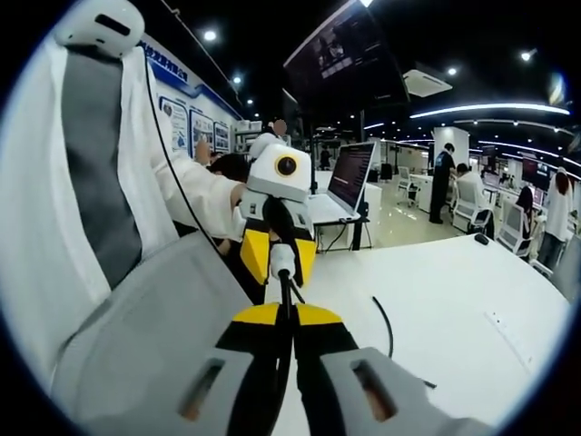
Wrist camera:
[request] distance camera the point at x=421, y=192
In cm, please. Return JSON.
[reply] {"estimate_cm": 353.6}
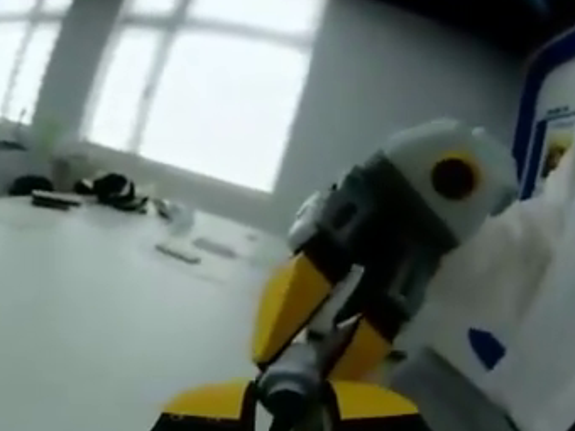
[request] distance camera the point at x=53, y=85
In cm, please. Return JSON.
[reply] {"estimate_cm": 248.7}
